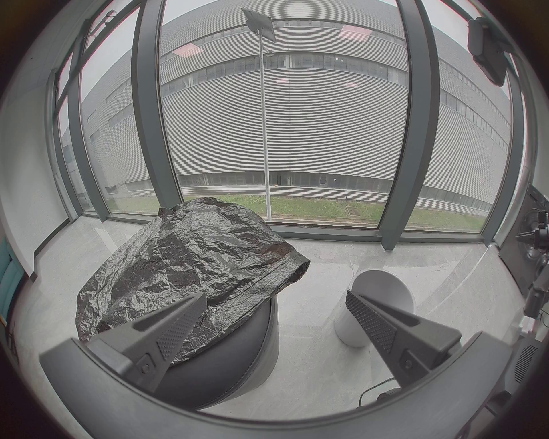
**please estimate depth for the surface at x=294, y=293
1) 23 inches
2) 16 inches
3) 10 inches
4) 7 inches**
1

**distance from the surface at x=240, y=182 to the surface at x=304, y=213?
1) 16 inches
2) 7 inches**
1

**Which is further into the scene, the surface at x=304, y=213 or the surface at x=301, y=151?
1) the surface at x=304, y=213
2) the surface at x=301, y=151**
1

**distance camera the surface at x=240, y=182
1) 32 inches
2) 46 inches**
1

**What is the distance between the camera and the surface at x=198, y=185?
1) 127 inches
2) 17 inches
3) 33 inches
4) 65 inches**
3

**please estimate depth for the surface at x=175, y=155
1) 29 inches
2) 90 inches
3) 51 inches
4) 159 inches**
1

